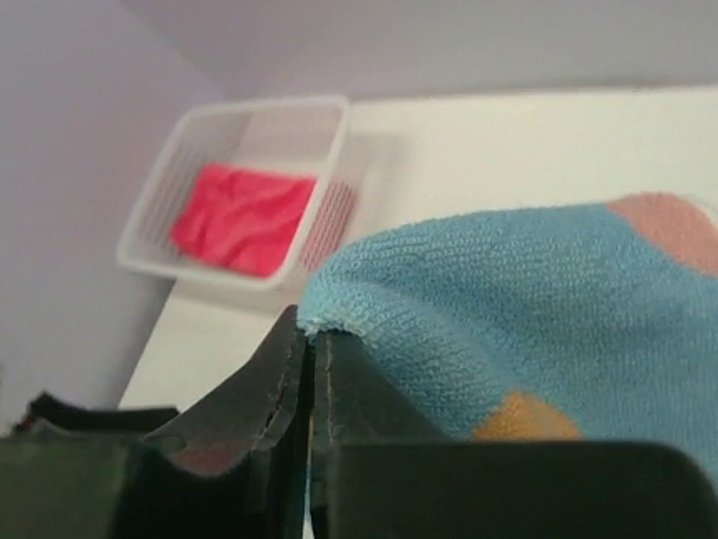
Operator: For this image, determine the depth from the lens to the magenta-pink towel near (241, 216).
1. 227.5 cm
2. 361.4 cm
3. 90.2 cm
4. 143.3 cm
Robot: 3.
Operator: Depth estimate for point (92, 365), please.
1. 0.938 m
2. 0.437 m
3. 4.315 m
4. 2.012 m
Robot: 1.
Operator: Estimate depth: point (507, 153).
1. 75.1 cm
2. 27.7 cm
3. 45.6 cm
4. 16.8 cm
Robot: 1.
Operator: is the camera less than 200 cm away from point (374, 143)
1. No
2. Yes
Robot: 2.
